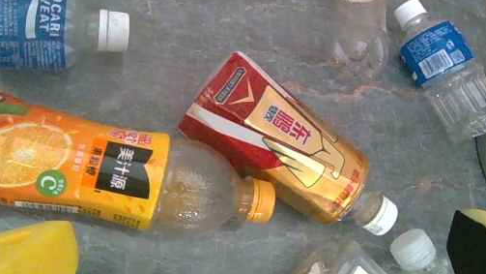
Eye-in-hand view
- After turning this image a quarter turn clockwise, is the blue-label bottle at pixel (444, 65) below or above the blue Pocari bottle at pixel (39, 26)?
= below
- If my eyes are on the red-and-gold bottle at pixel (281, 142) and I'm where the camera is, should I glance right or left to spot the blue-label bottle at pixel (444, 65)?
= right
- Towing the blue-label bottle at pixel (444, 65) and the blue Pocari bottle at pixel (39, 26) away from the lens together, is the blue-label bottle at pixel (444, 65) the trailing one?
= no
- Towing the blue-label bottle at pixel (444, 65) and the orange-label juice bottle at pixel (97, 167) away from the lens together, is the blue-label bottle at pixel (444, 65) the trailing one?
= no
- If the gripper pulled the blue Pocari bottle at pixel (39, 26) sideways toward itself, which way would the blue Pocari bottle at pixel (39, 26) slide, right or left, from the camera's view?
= right
